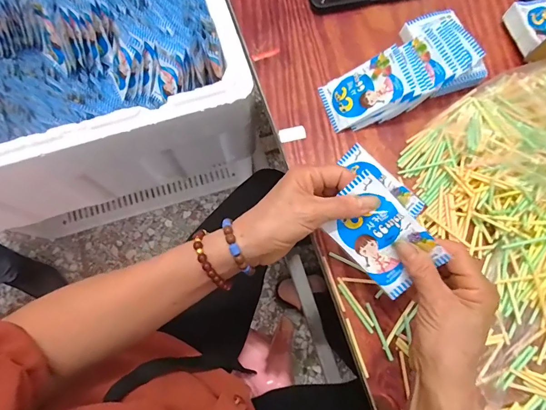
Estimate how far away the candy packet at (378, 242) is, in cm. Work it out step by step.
Edge pixels: (355, 177), (443, 265)
Actual size ≈ 11.1 cm
Apparent size = √((443 − 355)² + (265 − 177)²) = 124 px
Focal length ≈ 350 px
Depth = focal length × actual size / apparent size = 350 × 11.1 / 124 = 31.3 cm
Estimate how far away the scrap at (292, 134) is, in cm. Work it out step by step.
Edge pixels: (278, 137), (305, 131)
Actual size ≈ 3.4 cm
Apparent size = √((305 − 278)² + (137 − 131)²) = 28 px
Depth = focal length × actual size / apparent size = 350 × 3.4 / 28 = 42.5 cm
